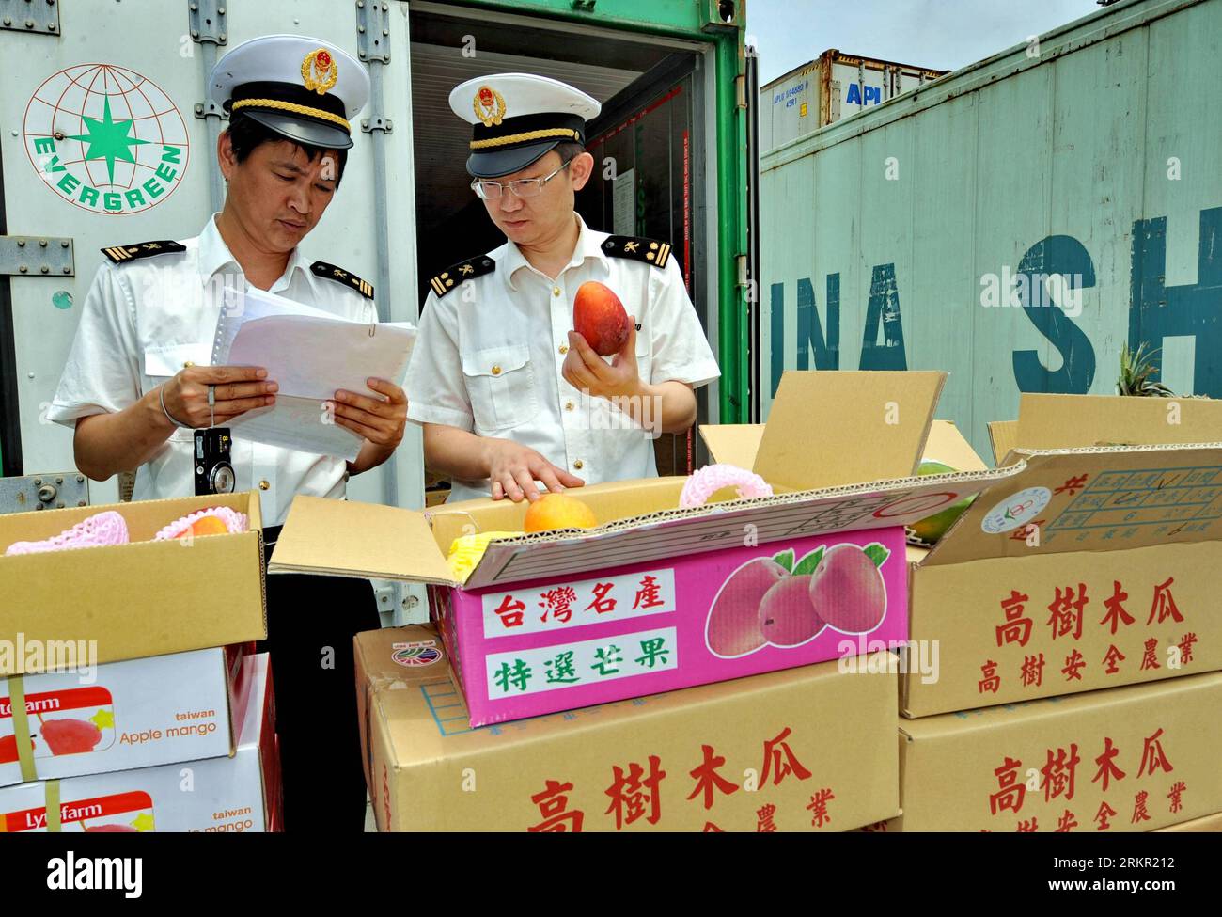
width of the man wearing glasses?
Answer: 0.5m
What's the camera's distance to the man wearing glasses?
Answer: About 1.9m from the camera.
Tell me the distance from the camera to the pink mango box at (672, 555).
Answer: About 1.0m from the camera.
